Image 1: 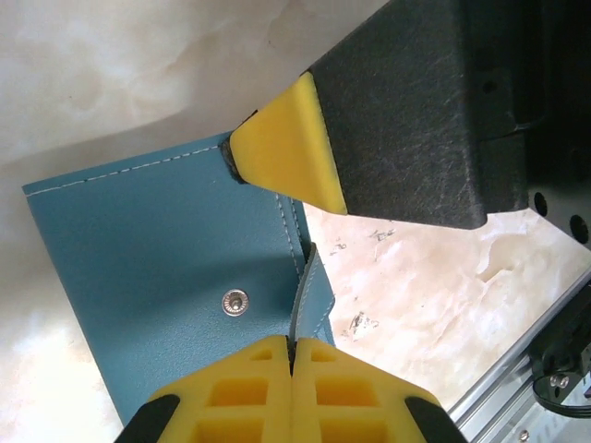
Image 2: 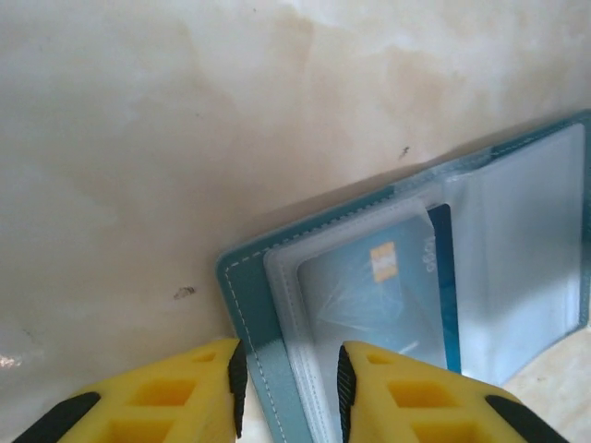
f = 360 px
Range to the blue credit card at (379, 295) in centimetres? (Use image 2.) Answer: 11.0
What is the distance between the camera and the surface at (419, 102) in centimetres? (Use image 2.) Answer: 11.1
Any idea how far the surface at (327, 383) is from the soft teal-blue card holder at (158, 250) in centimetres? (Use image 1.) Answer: 6.7
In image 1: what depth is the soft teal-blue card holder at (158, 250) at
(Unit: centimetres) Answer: 11.1
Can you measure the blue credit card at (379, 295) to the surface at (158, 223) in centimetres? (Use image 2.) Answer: 6.6
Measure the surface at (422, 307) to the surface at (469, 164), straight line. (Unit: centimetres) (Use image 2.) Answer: 5.0
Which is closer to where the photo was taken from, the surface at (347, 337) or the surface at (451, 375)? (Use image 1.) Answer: surface at (347, 337)
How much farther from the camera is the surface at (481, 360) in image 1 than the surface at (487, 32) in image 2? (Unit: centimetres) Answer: 12.2
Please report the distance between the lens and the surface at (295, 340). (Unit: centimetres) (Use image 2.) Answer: 10.3
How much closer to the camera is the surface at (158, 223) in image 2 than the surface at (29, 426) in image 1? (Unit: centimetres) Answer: 3.1
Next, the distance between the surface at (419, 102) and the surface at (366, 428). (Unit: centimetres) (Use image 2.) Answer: 9.1
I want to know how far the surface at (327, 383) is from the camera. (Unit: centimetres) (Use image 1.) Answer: 7.1
